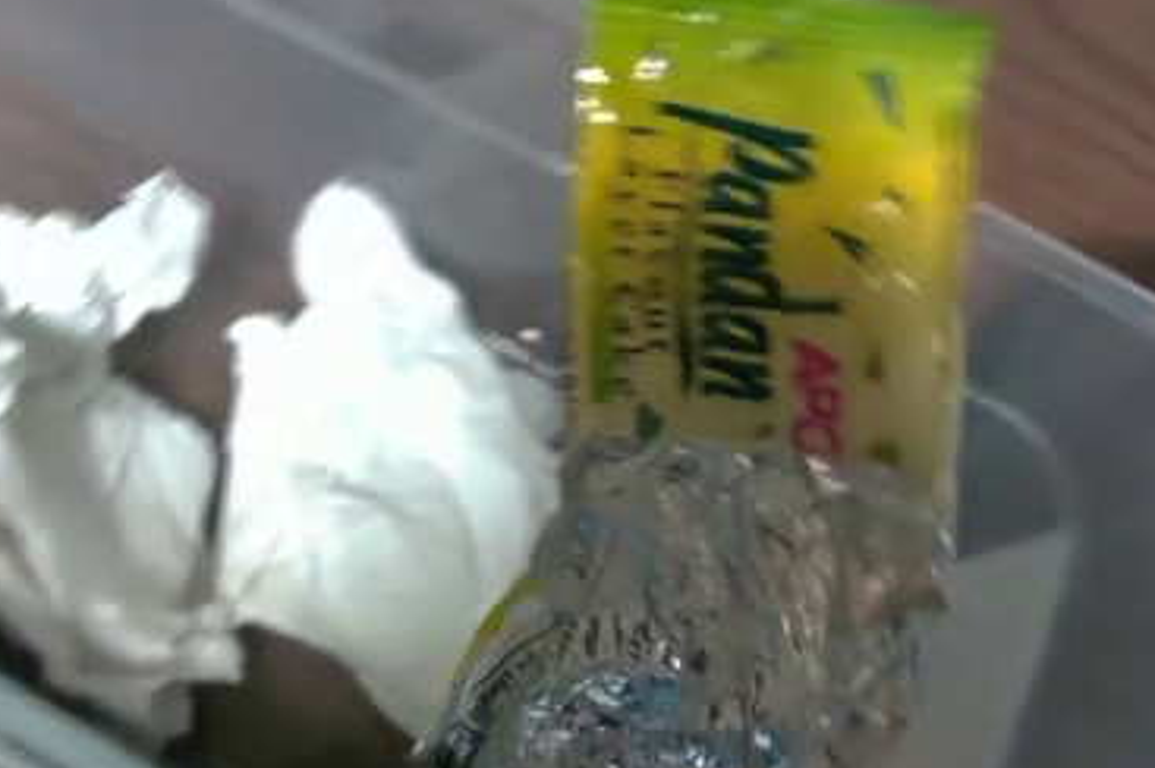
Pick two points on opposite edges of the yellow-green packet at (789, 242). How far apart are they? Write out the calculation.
Physical size ≈ 5.4 cm
Endpoints: (576, 226), (965, 256)
Apparent size = √((965 − 576)² + (256 − 226)²) = 390 px
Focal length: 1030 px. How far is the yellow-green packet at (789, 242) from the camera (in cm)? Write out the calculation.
Distance = focal length × physical size ÷ apparent size = 1030 × 5.4 ÷ 390 = 14.3 cm
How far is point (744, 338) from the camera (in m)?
0.144
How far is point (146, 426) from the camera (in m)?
0.207
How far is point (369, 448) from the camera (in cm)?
20.3
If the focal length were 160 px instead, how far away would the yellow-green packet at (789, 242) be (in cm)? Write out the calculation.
Distance = focal length × physical size ÷ apparent size = 160 × 5.4 ÷ 390 = 2.2 cm
